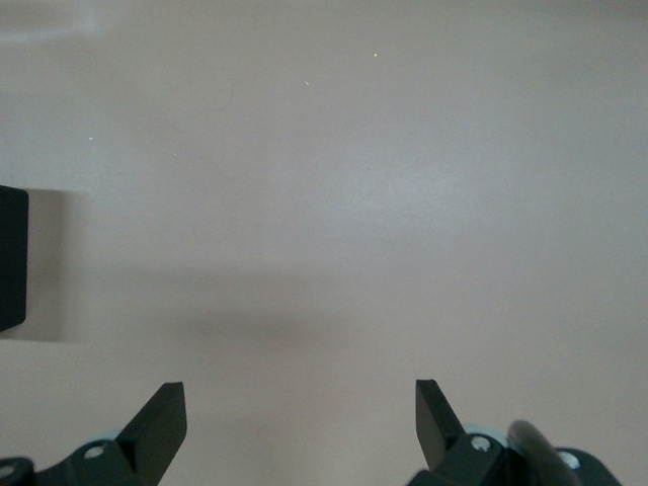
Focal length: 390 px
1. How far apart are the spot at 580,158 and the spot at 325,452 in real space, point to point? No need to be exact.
Roughly 63 cm.
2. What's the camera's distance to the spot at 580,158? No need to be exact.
Looks like 61 cm.
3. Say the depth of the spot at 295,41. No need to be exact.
I'd say 61 cm.
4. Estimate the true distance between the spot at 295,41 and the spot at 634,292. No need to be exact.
Somewhere around 67 cm.
